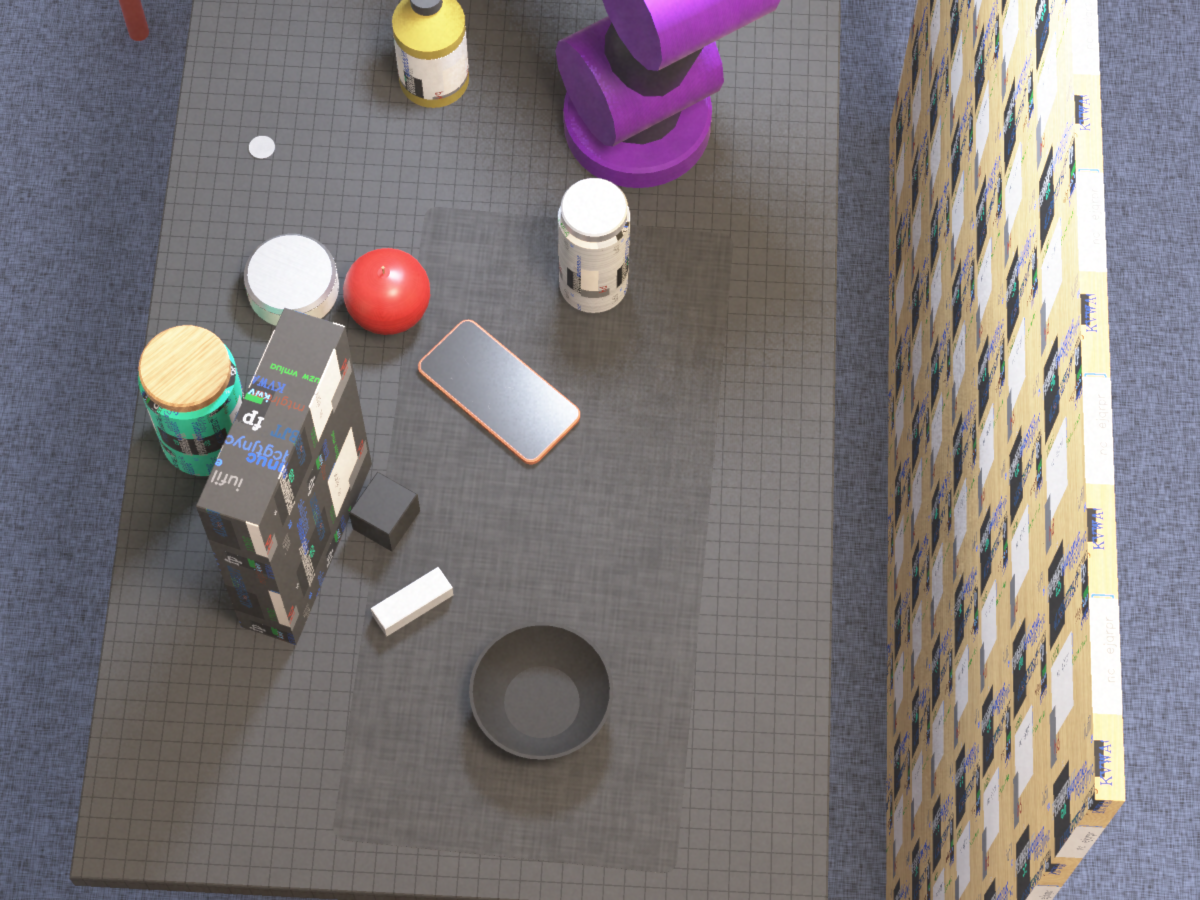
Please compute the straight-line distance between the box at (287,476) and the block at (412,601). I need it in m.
0.25 m
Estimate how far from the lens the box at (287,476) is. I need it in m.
1.94 m
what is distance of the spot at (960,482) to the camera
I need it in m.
2.44 m
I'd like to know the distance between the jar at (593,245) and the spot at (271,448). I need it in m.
0.39 m
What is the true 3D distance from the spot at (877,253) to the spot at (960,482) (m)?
0.88 m
